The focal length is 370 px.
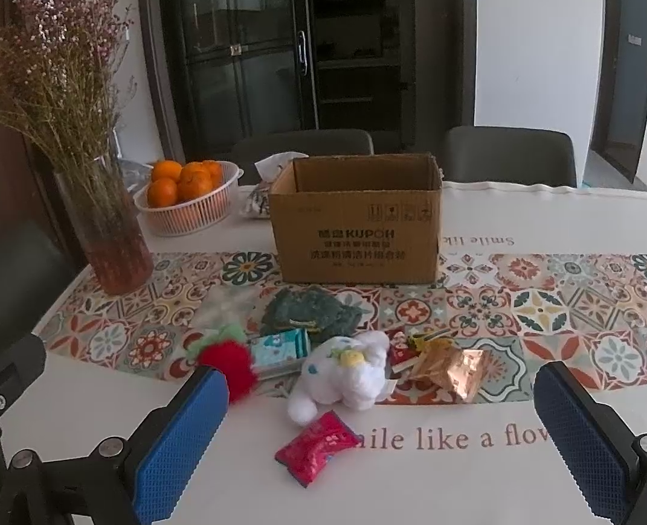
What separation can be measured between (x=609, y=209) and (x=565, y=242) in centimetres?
23.7

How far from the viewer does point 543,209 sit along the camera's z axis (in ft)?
2.25

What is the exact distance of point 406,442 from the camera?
1.131 ft

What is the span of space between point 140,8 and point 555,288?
6.804 feet

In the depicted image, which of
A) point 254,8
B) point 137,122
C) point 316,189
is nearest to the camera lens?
point 316,189

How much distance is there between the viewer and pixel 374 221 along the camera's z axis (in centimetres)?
49.1

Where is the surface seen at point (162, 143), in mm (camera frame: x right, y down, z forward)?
(-898, -635, 1828)

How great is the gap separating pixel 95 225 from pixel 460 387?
59.8cm

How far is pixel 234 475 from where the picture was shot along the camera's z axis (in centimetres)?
33.6

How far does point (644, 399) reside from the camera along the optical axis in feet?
0.99

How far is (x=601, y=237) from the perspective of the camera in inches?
22.77

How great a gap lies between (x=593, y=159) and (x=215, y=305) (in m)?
3.74

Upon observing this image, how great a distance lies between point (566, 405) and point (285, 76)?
6.043ft

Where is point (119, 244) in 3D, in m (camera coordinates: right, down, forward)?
(-0.364, -0.030, 0.588)

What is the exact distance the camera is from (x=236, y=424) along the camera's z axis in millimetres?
389

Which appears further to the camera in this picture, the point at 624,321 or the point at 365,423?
the point at 624,321

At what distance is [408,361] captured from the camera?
0.42 meters

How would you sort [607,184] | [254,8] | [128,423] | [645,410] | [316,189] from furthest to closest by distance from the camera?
[607,184] > [254,8] > [316,189] > [128,423] > [645,410]

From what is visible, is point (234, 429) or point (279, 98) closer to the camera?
point (234, 429)

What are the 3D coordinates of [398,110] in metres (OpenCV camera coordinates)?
(0.379, -0.813, 1.835)

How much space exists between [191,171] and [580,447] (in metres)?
0.83

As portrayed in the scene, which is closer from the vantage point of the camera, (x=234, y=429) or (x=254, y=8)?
(x=234, y=429)

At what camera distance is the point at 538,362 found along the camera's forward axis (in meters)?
0.39
